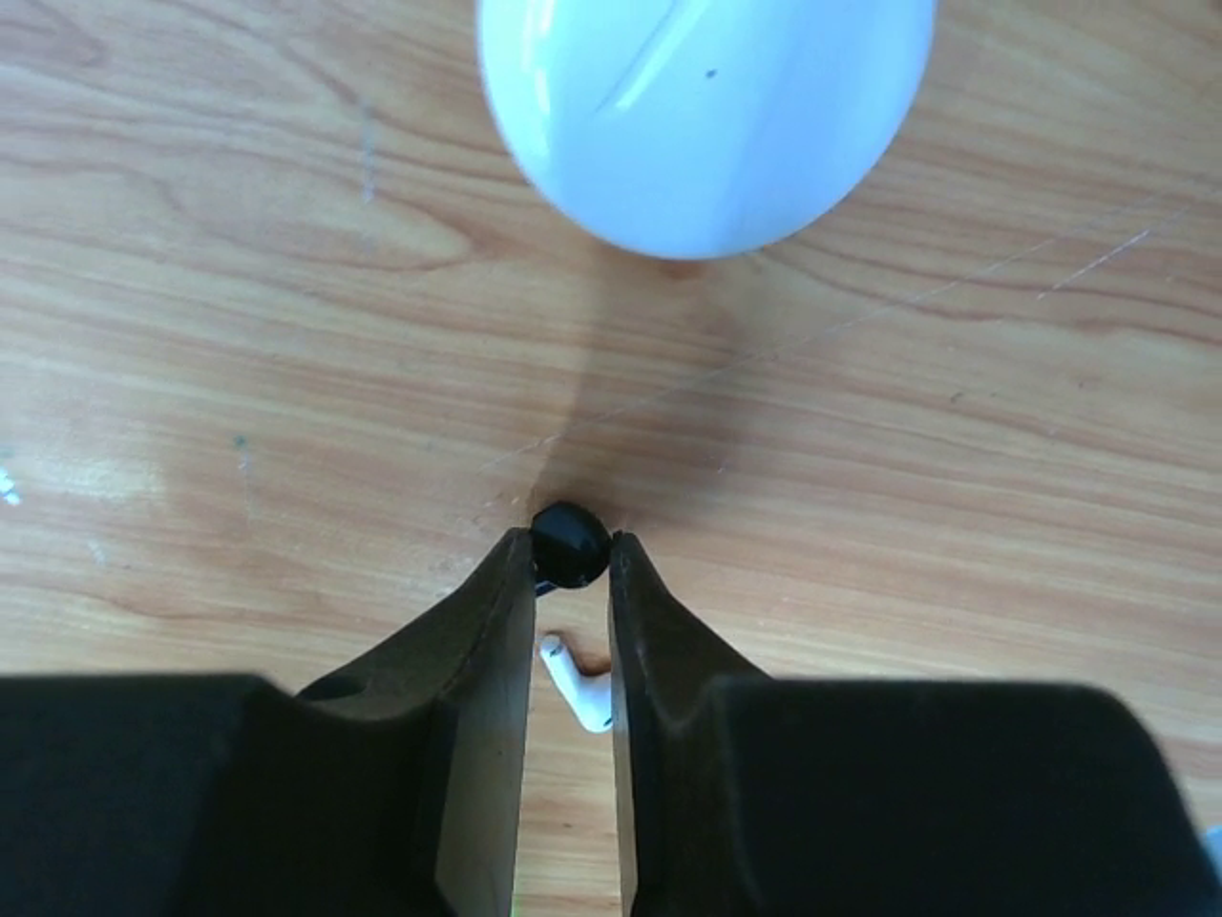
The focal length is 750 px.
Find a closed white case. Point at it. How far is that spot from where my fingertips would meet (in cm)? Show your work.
Where the fingertips would meet: pixel (573, 551), depth ~ 14.9 cm
Closed white case: pixel (703, 106), depth ~ 7.8 cm
Forward = object depth - fingertip depth = 7.8 - 14.9 = -7.1 cm
Right of the fingertips ~ 1.7 cm
Down from the fingertips ~ -5.6 cm
Straight-line distance = sqrt(forward**2 + right**2 + down**2) = sqrt((-7.1)**2 + 1.7**2 + (-5.6)**2) = 9.2 cm
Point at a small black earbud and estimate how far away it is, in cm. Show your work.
Pixel: (569, 543)
Edge pixels: (566, 500), (576, 589)
Span in the image = sqrt((576 - 566)**2 + (589 - 500)**2) = 90 px
True span ~ 1.9 cm
Depth = focal length * true span / span in the image = 750 * 1.9 / 90 = 15.8 cm
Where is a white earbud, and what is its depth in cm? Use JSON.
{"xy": [579, 684], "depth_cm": 18.8}
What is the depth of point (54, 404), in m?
0.13
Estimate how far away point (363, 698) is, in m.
0.07
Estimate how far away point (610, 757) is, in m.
0.23
